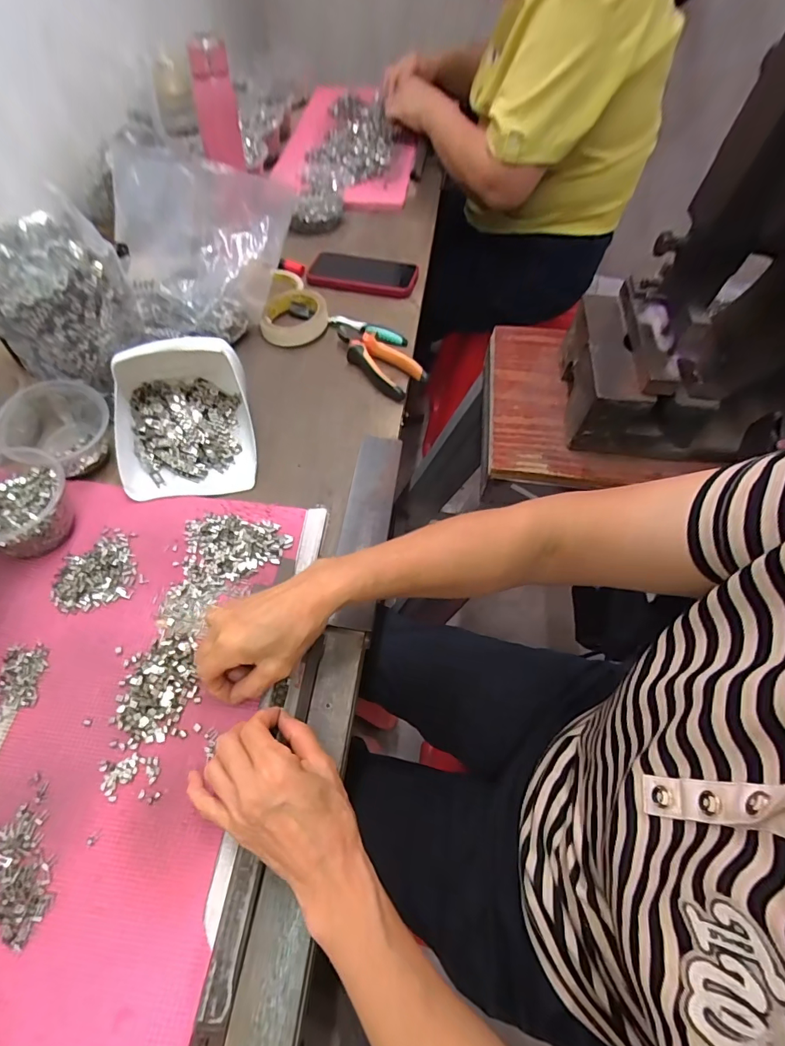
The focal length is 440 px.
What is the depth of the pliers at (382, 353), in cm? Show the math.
Edge pixels: (337, 328), (405, 393)
Real span across the line of sight ≈ 12.8 cm
Apparent span = √((405 − 337)² + (393 − 328)²) = 94 px
Distance from the camera = focal length × real span ÷ apparent span = 440 × 12.8 ÷ 94 = 59.9 cm
